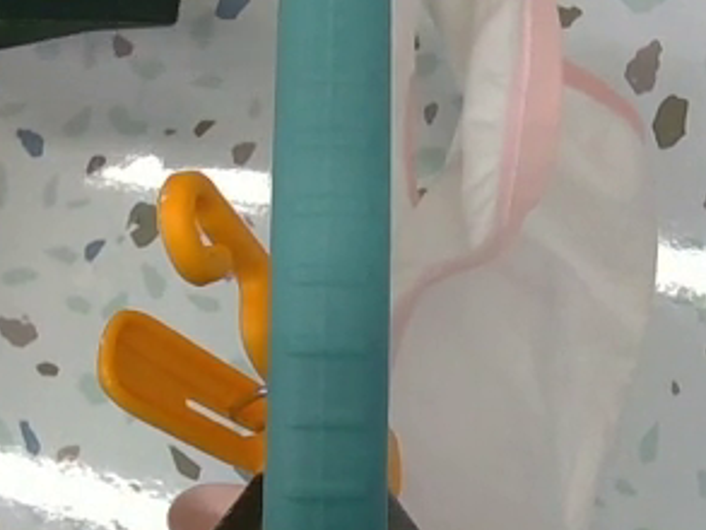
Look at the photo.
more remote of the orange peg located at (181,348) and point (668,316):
Point (668,316)
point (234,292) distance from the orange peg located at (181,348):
0.260 m
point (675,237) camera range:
0.366 m
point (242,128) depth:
0.403 m
